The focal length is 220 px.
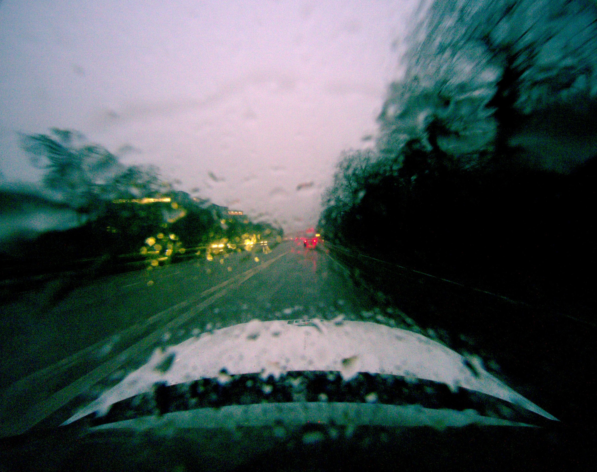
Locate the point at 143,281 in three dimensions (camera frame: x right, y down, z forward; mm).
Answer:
(-6268, 1842, 8818)

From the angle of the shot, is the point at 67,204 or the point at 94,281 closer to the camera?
the point at 94,281

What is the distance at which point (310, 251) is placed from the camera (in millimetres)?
27367

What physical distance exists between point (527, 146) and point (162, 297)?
8.19 metres

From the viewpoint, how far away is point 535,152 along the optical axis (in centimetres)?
337

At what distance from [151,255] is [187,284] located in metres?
10.3

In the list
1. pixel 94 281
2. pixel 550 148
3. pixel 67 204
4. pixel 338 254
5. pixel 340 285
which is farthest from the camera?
pixel 67 204

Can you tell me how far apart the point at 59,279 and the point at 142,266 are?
180 inches

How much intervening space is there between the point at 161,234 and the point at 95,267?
34.8 m

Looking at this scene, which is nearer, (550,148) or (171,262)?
(550,148)

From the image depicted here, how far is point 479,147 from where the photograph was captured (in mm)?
3563

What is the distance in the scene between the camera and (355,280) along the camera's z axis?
781 cm

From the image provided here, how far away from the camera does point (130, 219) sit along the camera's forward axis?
3676cm

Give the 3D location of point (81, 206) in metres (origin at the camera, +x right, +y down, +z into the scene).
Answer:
(-31.76, -3.96, 32.13)

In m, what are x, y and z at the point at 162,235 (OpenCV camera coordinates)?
(-26.80, 0.22, 42.86)

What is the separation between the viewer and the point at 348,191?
44409 millimetres

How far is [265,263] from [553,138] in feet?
38.7

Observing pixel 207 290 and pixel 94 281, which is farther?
pixel 94 281

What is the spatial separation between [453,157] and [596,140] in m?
1.68

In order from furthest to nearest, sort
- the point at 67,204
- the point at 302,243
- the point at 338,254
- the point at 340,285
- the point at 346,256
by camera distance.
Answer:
the point at 67,204 > the point at 302,243 > the point at 338,254 > the point at 346,256 > the point at 340,285

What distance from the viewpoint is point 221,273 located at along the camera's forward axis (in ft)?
32.3

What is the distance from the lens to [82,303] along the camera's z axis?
5.77 metres

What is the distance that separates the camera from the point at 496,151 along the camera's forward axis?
11.5 ft
